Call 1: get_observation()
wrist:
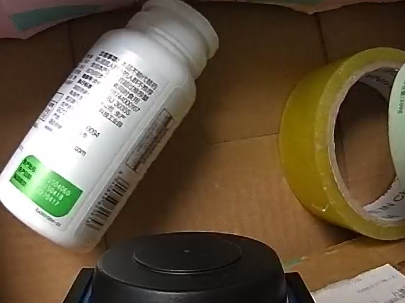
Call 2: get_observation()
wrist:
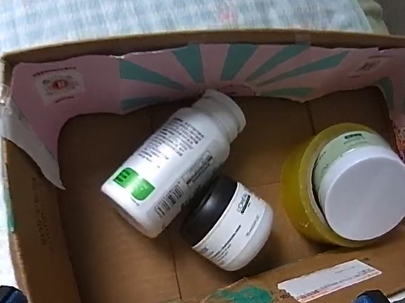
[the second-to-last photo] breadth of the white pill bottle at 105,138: 4.7 centimetres
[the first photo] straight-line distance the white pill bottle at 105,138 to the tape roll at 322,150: 9.1 centimetres
